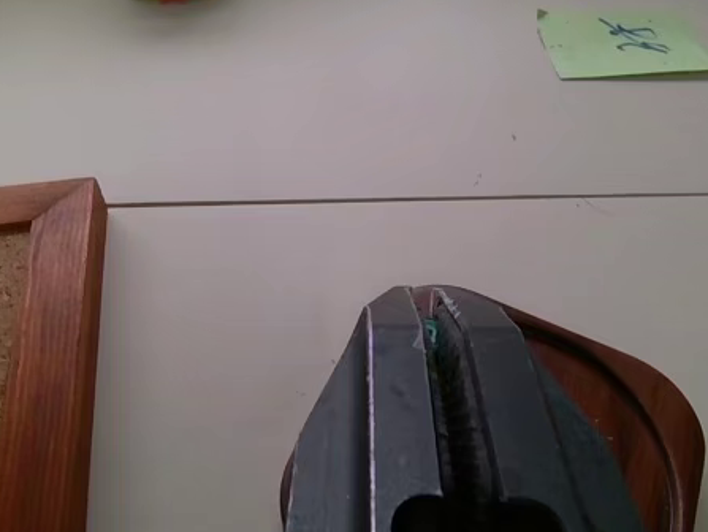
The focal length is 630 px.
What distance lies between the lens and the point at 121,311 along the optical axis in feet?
0.639

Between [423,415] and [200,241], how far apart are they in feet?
0.543

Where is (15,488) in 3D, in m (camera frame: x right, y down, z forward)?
(-0.079, 0.052, 0.141)

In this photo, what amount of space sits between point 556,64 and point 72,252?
241 millimetres

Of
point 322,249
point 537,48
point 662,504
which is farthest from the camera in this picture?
point 537,48

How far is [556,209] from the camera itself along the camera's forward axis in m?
0.240

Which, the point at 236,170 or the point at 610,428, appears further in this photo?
the point at 236,170

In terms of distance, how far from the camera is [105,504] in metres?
0.155

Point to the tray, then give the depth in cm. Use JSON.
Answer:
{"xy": [653, 439], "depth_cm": 16.6}

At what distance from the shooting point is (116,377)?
179 mm

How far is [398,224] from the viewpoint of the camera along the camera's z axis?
9.02 inches

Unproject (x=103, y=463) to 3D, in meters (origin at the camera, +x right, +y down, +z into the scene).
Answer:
(-0.067, 0.053, 0.162)

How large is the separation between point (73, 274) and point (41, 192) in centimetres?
3.9

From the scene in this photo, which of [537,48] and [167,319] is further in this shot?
[537,48]

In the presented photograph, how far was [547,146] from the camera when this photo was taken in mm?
266

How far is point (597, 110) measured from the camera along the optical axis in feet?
0.939

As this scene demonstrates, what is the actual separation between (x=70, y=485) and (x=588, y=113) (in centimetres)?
25.3

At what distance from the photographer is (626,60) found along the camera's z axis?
1.030 ft
